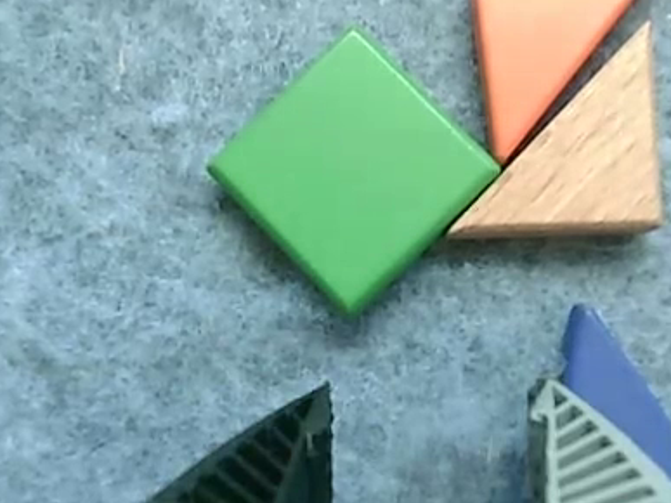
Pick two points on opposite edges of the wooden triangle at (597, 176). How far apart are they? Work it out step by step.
Actual span: about 2.4 cm
Endpoints: (546, 127), (651, 228)
Span in the image = sqrt((651 - 546)^2 + (228 - 127)^2) = 146 px
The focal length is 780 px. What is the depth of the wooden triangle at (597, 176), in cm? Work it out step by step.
Distance = focal length * actual span / span in the image = 780 * 2.4 / 146 = 12.8 cm
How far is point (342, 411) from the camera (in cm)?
13.4
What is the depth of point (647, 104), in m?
0.128
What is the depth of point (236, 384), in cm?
13.5
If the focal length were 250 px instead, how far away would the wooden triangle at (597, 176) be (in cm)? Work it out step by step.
Distance = focal length * actual span / span in the image = 250 * 2.4 / 146 = 4.1 cm
